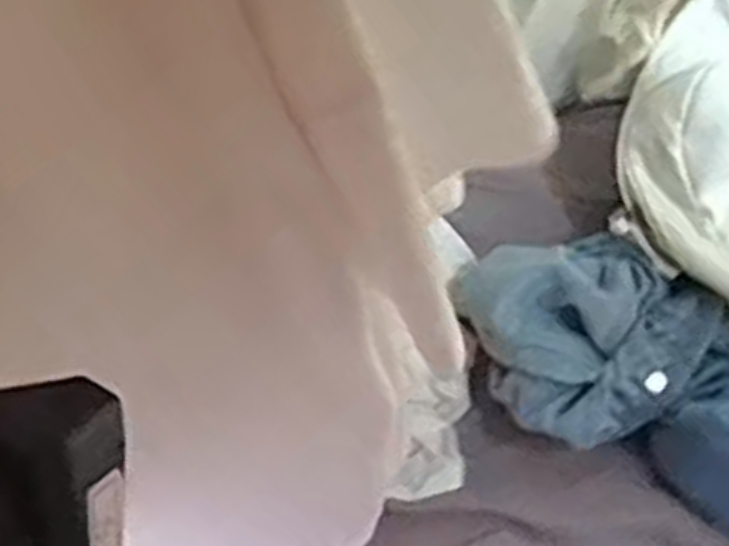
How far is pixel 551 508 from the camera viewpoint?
89.4cm

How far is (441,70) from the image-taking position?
0.367 meters

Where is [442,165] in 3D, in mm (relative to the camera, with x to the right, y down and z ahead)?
(26, -35, 390)

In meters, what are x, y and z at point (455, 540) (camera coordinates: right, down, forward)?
(0.070, 0.205, 0.886)

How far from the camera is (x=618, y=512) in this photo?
891 millimetres

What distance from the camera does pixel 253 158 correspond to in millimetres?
356

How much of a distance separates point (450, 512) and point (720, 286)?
27.1 cm

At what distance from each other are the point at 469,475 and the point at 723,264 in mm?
254

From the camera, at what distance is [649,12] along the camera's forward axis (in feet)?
2.877

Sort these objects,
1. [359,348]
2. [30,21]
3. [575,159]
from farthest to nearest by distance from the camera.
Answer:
[575,159], [359,348], [30,21]

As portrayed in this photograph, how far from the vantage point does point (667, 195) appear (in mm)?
903

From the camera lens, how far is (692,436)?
0.852 metres

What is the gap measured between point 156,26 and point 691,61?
733mm

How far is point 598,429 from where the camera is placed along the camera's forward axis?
2.807 feet

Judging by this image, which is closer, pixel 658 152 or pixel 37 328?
pixel 37 328

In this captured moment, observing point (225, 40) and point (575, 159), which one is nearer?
point (225, 40)

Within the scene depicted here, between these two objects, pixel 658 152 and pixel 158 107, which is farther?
pixel 658 152

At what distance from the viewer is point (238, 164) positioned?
1.165 feet

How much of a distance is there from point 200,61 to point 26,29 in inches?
2.01

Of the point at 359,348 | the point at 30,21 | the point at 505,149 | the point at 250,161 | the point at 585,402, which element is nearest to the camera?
the point at 30,21

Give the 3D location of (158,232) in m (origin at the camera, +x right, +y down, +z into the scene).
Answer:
(-0.062, -0.012, 0.354)

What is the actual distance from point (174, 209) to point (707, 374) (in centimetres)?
61.4

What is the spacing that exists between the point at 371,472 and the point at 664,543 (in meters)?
0.455
